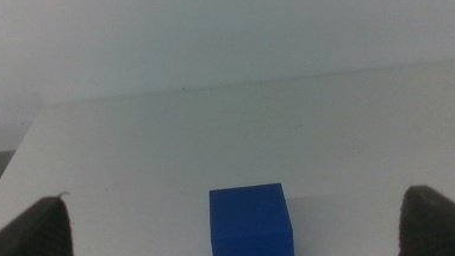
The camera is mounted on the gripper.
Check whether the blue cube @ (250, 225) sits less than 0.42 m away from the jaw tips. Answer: Yes.
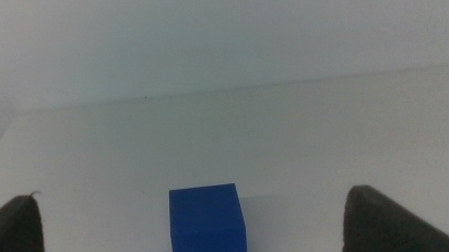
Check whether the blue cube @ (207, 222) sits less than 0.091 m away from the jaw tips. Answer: No.
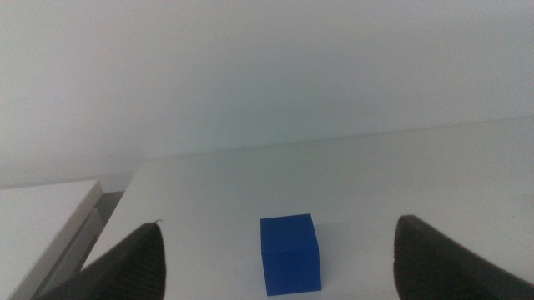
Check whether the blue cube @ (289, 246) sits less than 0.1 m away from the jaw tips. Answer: No.
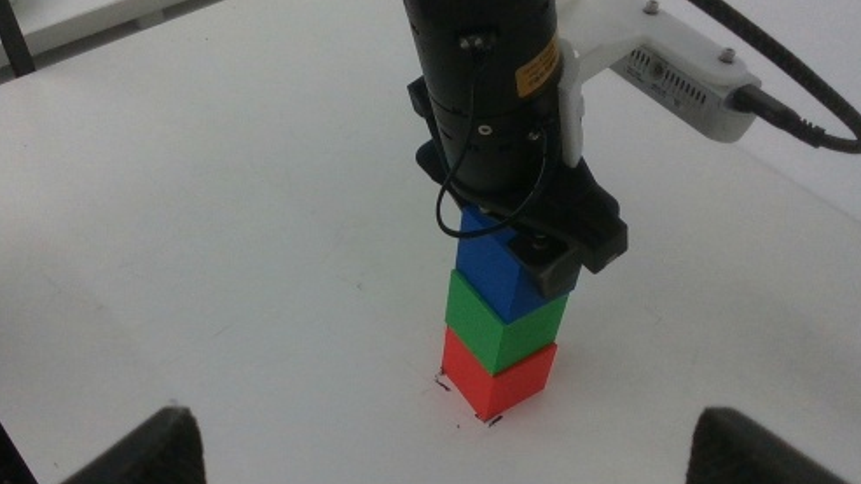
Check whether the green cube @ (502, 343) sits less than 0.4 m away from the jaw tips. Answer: Yes.
